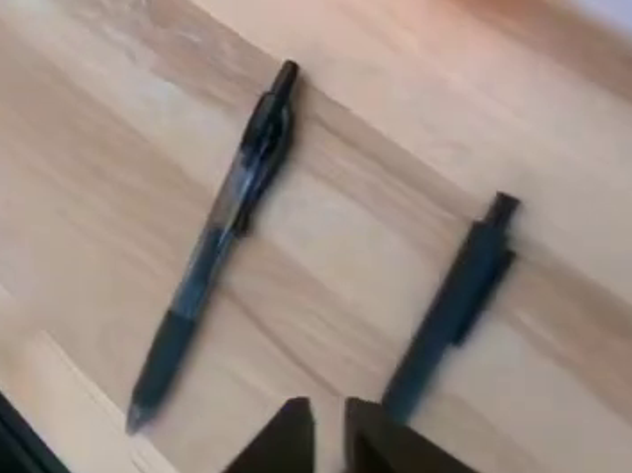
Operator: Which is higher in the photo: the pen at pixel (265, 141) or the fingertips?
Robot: The pen at pixel (265, 141) is higher in the photo.
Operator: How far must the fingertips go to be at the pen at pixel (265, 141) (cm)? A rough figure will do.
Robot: 10 centimetres.
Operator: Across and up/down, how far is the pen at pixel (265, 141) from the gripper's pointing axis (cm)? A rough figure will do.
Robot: Left by 1 centimetre; up by 5 centimetres.
